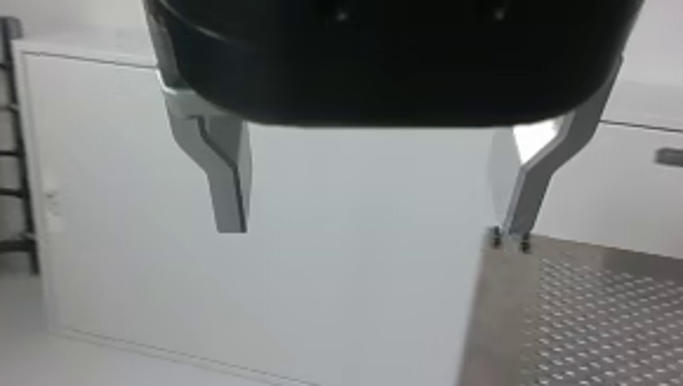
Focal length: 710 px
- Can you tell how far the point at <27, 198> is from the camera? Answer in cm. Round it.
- 185 cm
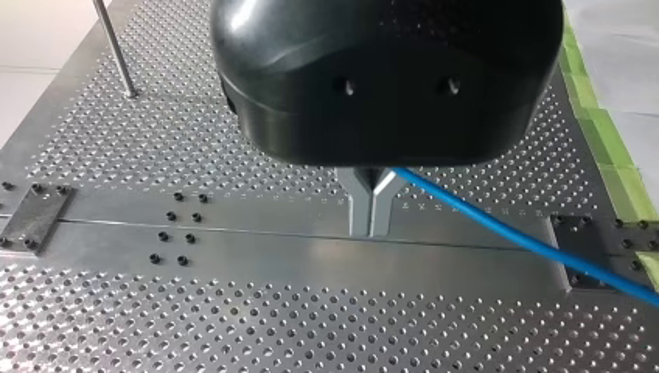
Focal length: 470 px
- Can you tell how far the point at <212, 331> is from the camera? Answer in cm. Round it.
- 47 cm
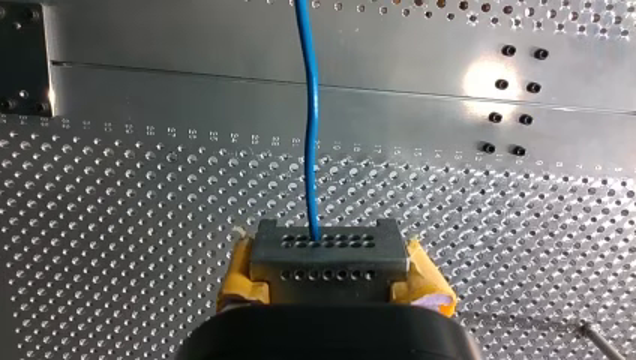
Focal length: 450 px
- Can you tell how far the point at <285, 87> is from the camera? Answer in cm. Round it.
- 42 cm
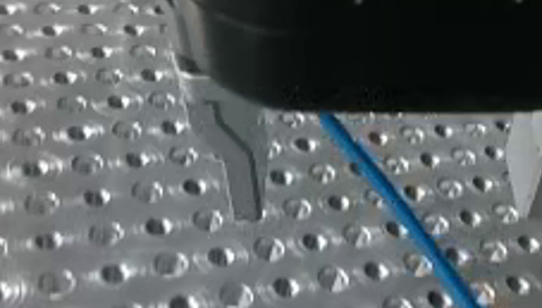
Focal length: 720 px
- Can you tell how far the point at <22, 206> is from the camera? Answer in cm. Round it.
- 20 cm
